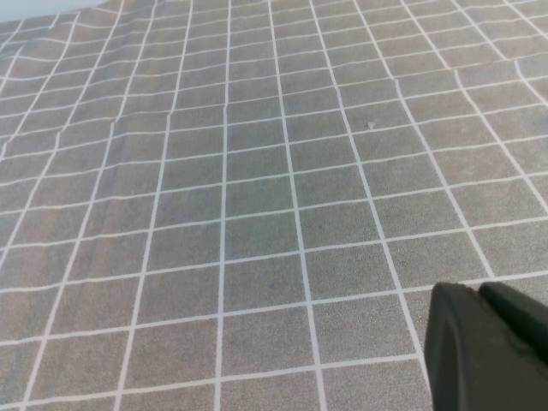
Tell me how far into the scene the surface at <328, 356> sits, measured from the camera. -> 25.7 centimeters
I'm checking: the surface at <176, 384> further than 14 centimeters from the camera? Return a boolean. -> true
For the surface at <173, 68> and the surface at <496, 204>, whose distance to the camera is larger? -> the surface at <173, 68>
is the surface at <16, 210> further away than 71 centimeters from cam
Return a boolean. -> false
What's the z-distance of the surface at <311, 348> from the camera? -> 26.2 centimeters
